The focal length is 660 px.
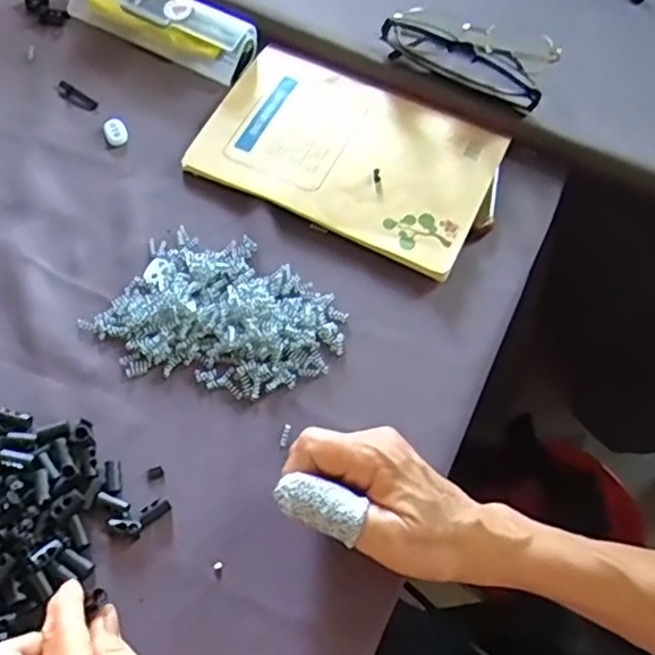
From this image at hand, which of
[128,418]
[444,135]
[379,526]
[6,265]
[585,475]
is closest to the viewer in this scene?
[379,526]

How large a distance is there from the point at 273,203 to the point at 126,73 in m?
0.175

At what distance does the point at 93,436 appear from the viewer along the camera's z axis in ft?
1.257

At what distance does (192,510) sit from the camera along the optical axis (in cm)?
37.3

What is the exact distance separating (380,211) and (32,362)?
0.825ft

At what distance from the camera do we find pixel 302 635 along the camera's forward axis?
13.60 inches

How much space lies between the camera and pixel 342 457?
0.321 metres

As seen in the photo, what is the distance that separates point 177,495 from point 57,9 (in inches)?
16.76

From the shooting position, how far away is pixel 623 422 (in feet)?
2.928

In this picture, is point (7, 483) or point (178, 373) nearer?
point (7, 483)

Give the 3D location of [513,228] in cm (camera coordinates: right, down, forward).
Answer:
(13.7, -7.3, 48.8)

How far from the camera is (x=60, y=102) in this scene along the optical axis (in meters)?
0.508

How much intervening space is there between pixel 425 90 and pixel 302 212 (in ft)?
0.504

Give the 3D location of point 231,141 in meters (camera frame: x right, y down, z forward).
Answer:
(-0.071, -0.138, 0.489)

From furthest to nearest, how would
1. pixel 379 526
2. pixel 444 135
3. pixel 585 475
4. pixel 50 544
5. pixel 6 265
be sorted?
1. pixel 585 475
2. pixel 444 135
3. pixel 6 265
4. pixel 50 544
5. pixel 379 526

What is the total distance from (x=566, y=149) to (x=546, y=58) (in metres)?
0.075

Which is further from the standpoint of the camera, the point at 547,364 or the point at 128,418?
the point at 547,364

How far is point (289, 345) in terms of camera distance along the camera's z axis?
1.368ft

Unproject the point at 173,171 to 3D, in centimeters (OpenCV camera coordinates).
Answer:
(-11.2, -11.4, 48.1)

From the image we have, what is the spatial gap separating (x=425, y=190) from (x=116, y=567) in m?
0.320

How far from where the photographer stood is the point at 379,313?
44.4cm

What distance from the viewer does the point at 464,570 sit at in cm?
32.2

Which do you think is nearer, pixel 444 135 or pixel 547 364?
pixel 444 135
